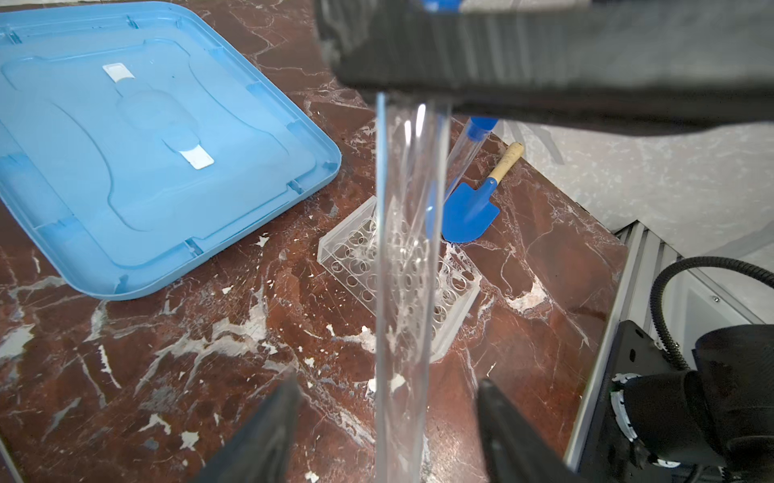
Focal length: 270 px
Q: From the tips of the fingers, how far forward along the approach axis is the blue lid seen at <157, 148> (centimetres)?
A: Around 21.2 cm
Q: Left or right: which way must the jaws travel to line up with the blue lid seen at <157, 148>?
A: Left
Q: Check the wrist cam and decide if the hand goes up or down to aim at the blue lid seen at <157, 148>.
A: Up
